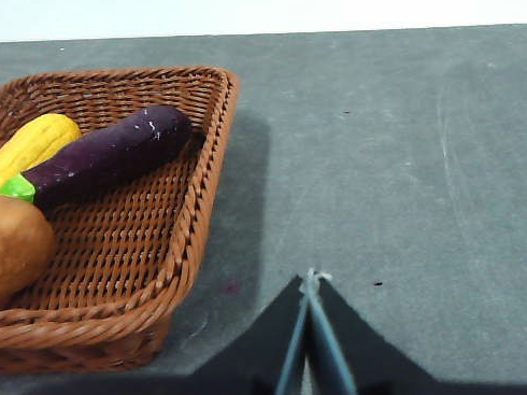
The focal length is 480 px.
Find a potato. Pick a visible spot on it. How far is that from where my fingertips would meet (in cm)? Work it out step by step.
Where the fingertips would meet: pixel (313, 285), depth ≈ 13.4 cm
Potato: pixel (8, 234), depth ≈ 24.2 cm
Ahead = object depth − fingertip depth = 24.2 − 13.4 = 10.8 cm
Right of the fingertips ≈ -15.2 cm
Down from the fingertips ≈ -0.5 cm
Distance = √(ahead² + right² + down²) = √(10.8² + (-15.2)² + (-0.5)²) = 18.7 cm
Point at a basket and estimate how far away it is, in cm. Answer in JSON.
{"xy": [96, 314], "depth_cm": 19.5}
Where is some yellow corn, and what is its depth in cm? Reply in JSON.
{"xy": [39, 139], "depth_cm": 33.7}
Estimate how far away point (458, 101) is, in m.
0.508
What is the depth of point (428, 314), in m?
0.272
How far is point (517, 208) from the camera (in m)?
0.353
